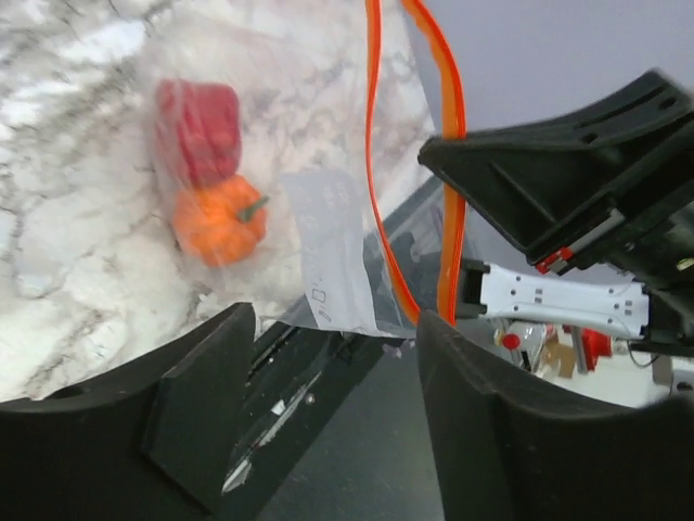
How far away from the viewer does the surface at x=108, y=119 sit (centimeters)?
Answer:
roughly 33.3cm
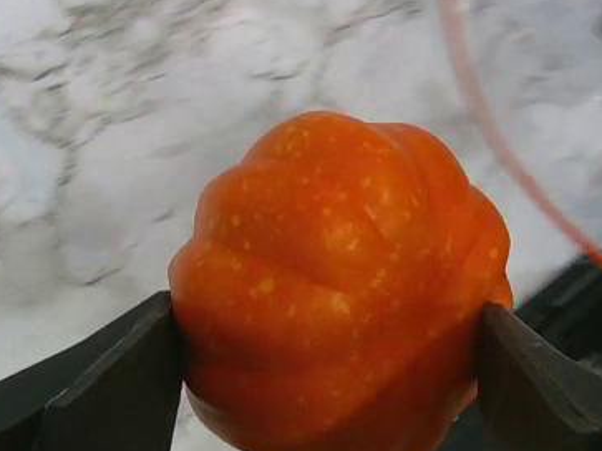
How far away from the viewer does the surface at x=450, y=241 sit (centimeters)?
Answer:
roughly 13.5cm
